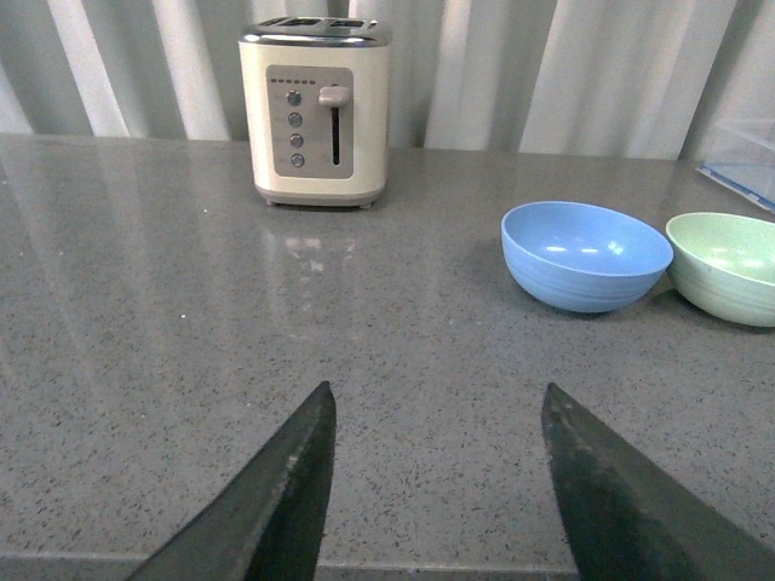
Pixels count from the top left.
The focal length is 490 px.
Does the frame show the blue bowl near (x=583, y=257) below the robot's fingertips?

No

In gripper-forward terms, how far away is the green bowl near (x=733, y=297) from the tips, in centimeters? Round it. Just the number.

23

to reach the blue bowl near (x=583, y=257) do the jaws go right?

Yes

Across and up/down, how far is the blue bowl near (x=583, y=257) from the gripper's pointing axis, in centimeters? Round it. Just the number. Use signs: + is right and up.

17, -12

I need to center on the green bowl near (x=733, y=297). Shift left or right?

right

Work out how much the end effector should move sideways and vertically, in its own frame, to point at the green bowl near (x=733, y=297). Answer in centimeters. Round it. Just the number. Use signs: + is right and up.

25, -11

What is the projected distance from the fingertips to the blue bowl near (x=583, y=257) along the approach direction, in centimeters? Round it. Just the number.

32

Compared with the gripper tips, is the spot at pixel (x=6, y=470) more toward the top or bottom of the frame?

Bottom

